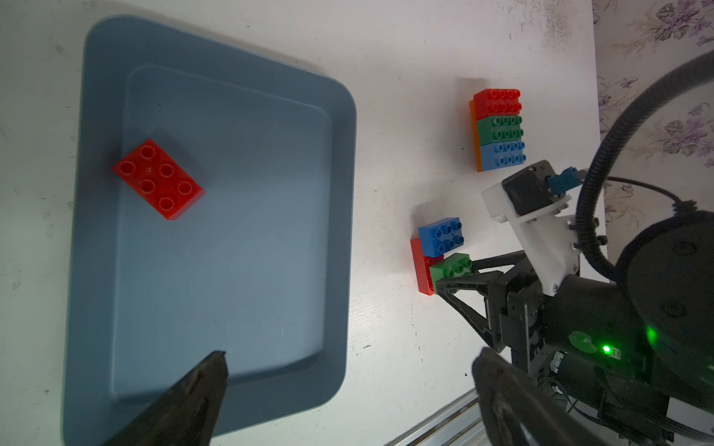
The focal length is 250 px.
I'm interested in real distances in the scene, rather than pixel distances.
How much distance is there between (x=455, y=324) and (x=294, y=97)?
0.332 m

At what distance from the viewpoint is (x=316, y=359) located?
0.842 feet

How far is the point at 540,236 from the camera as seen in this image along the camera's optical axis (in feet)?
0.677

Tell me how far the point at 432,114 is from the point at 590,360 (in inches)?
10.86

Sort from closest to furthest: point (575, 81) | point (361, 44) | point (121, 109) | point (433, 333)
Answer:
point (121, 109) < point (361, 44) < point (433, 333) < point (575, 81)

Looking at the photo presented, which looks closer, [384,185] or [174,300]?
[174,300]

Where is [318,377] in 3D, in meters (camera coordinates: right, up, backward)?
(-0.034, -0.143, -0.241)

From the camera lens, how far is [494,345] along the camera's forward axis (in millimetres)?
224

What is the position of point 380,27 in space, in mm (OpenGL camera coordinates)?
(32, 208, -290)

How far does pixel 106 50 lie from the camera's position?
0.165m

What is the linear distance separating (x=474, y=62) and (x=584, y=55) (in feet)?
1.142

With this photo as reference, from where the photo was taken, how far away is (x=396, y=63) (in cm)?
30.0

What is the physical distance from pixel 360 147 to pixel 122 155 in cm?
20.7

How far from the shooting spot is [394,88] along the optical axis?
0.983 ft

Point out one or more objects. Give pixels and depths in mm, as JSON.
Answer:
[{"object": "lone red brick", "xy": [158, 179], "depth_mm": 182}]

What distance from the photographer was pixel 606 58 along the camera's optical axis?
22.56 inches

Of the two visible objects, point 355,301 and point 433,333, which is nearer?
point 355,301

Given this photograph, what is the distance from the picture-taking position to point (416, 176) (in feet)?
1.030
